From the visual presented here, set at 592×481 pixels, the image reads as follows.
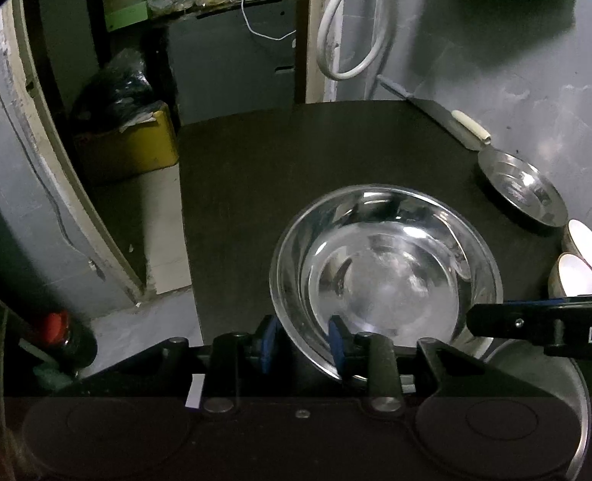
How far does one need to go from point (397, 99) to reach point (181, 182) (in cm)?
51.1

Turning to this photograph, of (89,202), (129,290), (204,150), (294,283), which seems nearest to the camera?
(294,283)

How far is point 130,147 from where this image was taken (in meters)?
1.357

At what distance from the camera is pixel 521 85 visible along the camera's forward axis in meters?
0.291

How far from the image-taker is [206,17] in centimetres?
70.3

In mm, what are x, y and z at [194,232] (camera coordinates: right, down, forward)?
(-94, -8, 252)

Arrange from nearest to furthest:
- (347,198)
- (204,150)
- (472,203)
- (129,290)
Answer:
1. (347,198)
2. (472,203)
3. (204,150)
4. (129,290)

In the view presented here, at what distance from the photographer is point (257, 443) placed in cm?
4.6

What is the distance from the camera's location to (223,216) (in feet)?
0.865

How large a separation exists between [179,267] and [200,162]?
0.920m

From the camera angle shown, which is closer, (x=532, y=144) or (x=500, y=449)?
(x=500, y=449)

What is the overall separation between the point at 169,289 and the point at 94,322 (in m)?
0.388

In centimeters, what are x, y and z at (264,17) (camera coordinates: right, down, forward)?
(-11.6, -78.3, 77.3)

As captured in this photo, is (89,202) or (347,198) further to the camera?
(89,202)

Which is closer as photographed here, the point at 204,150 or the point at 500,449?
the point at 500,449

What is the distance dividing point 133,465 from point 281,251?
16.0 centimetres

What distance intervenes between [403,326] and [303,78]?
750 mm

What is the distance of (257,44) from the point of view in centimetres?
84.0

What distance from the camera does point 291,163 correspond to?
1.052 ft

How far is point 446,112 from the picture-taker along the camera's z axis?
0.454 meters

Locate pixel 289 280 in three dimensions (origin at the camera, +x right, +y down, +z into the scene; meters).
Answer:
(-0.004, 0.026, 0.184)

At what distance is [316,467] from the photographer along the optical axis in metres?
0.040

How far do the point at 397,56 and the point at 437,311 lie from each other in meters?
0.613
